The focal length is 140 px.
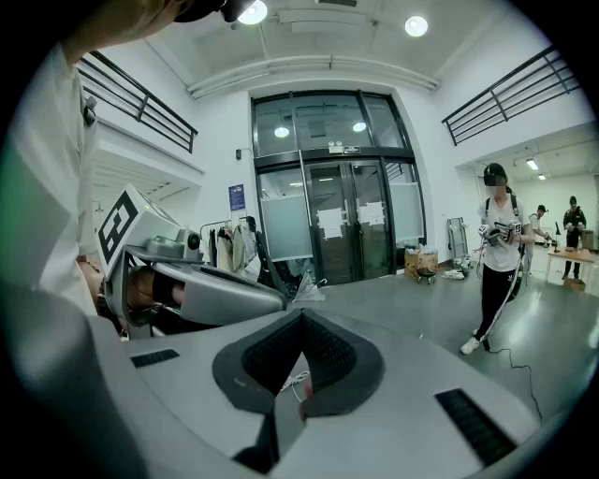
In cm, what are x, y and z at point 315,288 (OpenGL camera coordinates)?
(27.4, -89.5, -245.6)

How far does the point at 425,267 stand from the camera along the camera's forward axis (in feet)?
7.22

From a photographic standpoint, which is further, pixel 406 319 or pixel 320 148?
pixel 320 148

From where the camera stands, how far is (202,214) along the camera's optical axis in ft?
7.70

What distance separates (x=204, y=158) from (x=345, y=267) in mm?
3605

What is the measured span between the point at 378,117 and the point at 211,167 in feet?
13.39

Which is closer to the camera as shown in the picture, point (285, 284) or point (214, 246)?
point (214, 246)

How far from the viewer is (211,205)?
234.6 cm

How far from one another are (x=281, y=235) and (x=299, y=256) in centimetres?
55.9

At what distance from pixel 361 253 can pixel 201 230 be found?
10.159 ft

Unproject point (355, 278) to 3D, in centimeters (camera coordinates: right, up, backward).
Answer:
(112.6, -81.4, -275.8)

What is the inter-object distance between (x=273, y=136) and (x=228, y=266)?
2762 millimetres

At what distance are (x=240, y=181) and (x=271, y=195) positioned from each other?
25.63 inches

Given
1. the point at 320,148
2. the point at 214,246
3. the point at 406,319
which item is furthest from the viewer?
the point at 320,148

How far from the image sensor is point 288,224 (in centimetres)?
270.8

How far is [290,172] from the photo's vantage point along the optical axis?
104.20 inches

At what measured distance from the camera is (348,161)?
2579mm

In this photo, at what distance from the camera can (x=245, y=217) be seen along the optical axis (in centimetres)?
215.8

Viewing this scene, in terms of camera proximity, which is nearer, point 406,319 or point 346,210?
point 406,319

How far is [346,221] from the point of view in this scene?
105.23 inches

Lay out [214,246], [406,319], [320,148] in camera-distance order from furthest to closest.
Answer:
[320,148] → [214,246] → [406,319]

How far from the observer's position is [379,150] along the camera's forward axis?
98.74 inches

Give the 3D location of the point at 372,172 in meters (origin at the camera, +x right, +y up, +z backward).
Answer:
(1.477, 1.377, -2.590)
